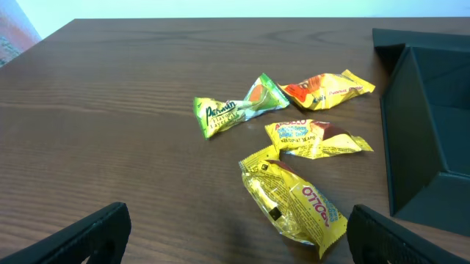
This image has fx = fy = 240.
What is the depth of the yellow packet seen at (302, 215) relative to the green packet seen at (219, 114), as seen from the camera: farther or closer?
Closer.

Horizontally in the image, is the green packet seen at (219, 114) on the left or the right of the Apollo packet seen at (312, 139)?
Left.

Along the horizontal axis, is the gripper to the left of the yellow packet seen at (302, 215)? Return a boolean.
True

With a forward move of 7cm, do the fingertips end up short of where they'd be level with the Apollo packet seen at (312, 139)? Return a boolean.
True

